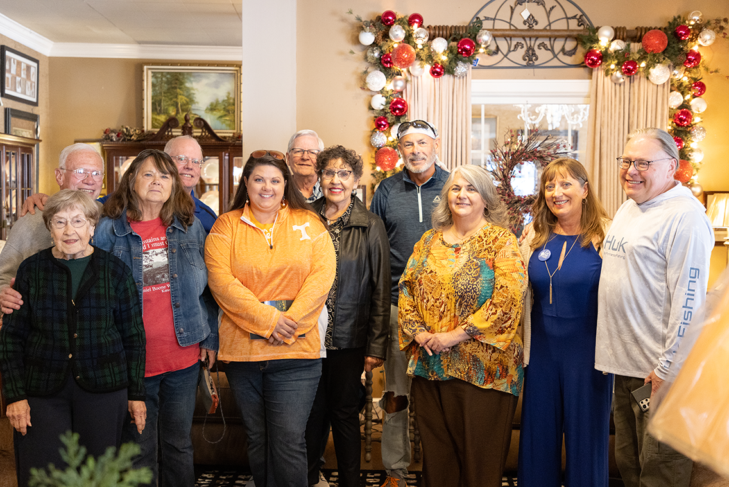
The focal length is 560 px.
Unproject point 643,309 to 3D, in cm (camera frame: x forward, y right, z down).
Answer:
(211, 106, 25)

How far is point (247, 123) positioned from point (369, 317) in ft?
9.53

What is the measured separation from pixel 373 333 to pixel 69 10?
650cm

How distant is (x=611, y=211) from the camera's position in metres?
5.50

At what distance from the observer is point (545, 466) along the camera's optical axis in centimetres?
228

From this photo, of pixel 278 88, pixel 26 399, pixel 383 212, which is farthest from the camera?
pixel 278 88

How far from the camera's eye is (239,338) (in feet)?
7.18

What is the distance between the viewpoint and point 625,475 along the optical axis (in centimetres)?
229

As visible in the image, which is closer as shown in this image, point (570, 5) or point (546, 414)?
point (546, 414)

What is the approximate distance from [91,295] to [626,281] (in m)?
1.96

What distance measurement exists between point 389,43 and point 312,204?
3.13 meters

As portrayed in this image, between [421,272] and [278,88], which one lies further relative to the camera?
[278,88]

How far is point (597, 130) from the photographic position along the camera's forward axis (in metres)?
5.50

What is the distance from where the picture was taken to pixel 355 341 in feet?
8.03

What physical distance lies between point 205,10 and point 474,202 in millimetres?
5616

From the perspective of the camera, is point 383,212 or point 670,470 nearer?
point 670,470

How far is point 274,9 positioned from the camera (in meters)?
4.86

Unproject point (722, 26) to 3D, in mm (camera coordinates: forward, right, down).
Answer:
(5328, 3432, -2080)

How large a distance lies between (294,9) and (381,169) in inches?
65.2

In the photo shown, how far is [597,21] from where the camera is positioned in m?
5.38

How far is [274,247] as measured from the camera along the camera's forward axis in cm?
224

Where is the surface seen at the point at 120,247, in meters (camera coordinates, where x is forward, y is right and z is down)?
(2.14, -0.94, 0.02)

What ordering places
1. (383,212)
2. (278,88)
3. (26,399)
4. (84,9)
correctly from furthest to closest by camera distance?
(84,9)
(278,88)
(383,212)
(26,399)
